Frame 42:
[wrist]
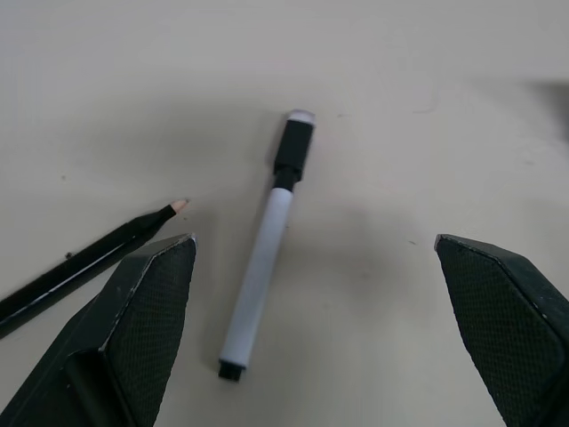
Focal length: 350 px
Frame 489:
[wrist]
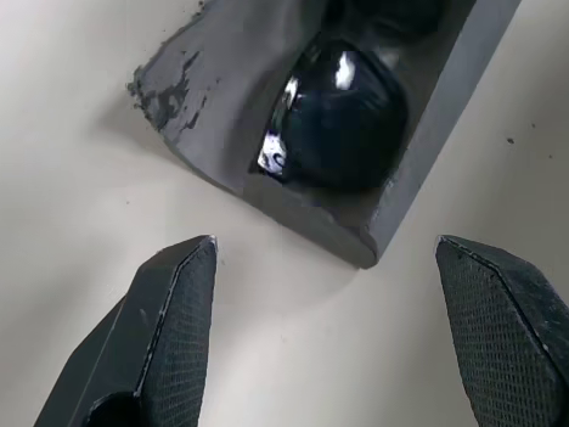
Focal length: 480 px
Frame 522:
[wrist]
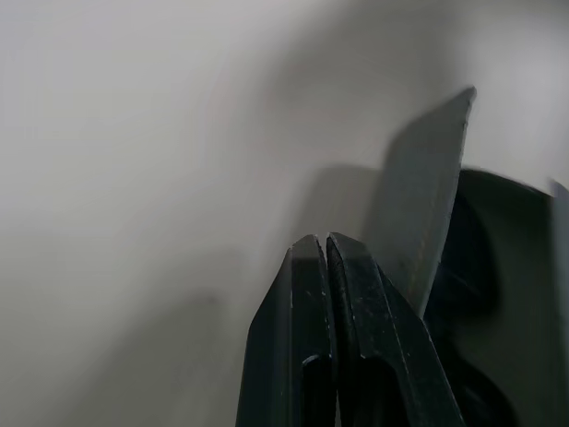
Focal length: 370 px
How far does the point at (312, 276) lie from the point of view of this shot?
about 71 mm
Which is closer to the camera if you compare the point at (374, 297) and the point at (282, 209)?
the point at (374, 297)
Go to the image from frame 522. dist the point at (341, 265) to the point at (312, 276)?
about 7 mm
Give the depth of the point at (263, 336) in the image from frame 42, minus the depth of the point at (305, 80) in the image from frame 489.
-36 mm
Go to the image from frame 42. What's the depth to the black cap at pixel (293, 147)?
about 156 mm
